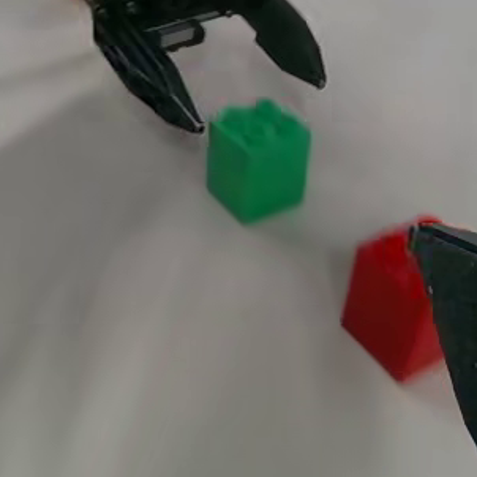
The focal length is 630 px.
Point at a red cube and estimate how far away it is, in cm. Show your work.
Location: (394, 300)
Edges: (366, 240), (404, 382)
Size in the image = √((404 - 366)² + (382 - 240)²) = 147 px
Actual size ≈ 4.6 cm
Depth = focal length × actual size / size in the image = 630 × 4.6 / 147 = 19.7 cm
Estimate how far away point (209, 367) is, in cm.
20.1
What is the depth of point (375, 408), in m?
0.188
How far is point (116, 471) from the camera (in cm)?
17.4
